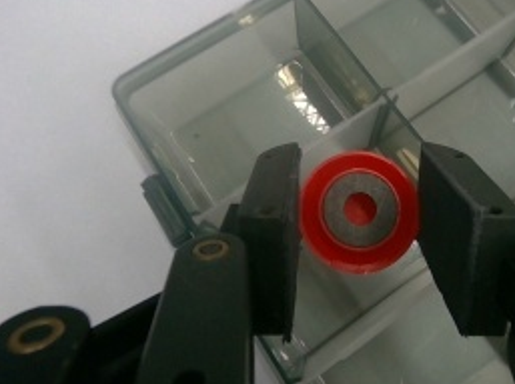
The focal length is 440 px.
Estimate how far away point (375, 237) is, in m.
0.087
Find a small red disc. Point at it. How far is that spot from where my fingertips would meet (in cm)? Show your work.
Where the fingertips would meet: pixel (354, 186), depth ≈ 11.2 cm
Small red disc: pixel (359, 197), depth ≈ 9.0 cm
Forward = object depth - fingertip depth = 9.0 - 11.2 = -2.2 cm
Right of the fingertips ≈ -0.1 cm
Down from the fingertips ≈ 0.1 cm
Total distance = sqrt(forward^2 + right^2 + down^2) = sqrt((-2.2)^2 + (-0.1)^2 + 0.1^2) = 2.2 cm
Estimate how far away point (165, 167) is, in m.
0.121
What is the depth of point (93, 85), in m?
0.171
